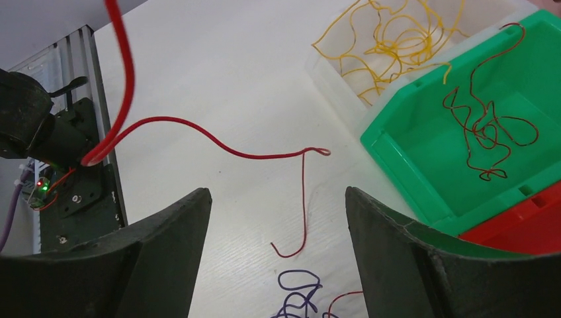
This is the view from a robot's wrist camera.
Prompt: sideways move needed to align with the white bin at (487, 13)?
Response: Roughly 20.2cm right.

Prompt: What is the remaining forward travel for the fingers to reach the white bin at (487, 13)?
Response: 19.9cm ahead.

